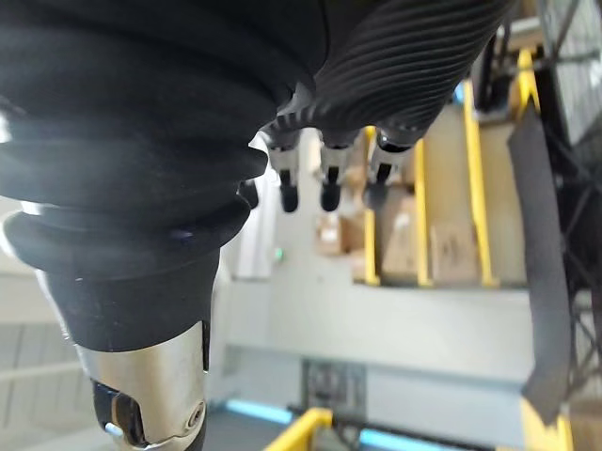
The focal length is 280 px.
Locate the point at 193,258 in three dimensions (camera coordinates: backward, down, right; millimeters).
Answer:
(-65, 5, -23)

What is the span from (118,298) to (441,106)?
101 mm

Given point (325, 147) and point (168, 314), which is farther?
point (325, 147)

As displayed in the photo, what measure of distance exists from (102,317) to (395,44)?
0.299 feet

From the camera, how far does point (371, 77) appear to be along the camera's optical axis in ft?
0.230

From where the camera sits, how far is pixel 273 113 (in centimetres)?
6.0

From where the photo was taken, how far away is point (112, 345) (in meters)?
0.073

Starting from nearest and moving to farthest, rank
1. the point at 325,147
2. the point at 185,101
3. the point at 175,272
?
the point at 185,101 < the point at 175,272 < the point at 325,147

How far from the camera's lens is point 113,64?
41 mm

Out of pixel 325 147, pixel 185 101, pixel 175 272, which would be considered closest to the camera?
pixel 185 101

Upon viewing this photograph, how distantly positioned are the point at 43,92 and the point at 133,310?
0.162 ft

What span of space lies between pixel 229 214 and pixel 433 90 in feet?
0.204

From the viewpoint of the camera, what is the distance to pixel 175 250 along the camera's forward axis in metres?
0.061

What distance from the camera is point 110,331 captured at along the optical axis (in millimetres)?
71

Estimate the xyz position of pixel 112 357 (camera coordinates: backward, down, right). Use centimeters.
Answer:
(-7.5, 3.1, -4.8)

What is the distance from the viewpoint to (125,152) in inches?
1.93

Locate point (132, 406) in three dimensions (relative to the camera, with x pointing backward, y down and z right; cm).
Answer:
(-7.9, 4.6, -4.5)

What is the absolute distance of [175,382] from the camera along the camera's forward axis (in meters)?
0.083

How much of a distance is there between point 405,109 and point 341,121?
0.019 metres

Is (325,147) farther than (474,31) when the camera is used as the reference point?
Yes

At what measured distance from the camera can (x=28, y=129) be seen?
0.150ft
